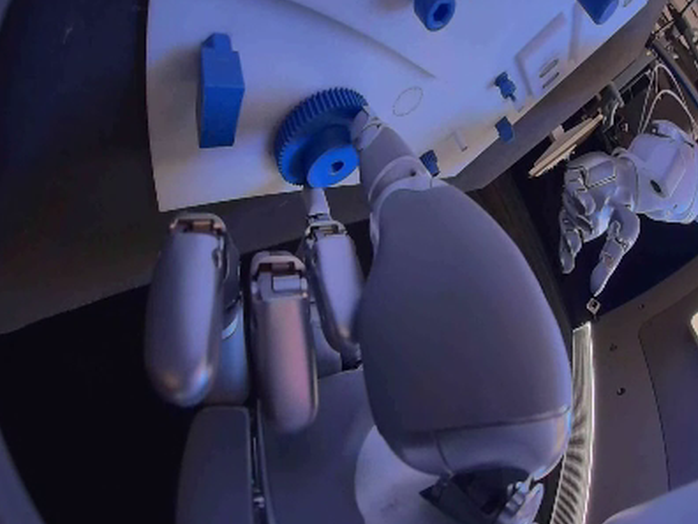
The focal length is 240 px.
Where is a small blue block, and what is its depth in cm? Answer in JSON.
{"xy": [221, 78], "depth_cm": 5.1}
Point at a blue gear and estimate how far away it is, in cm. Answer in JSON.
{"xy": [312, 145], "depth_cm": 11.2}
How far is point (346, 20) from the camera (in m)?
0.067
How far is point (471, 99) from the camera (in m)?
0.185
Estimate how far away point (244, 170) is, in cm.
12.1
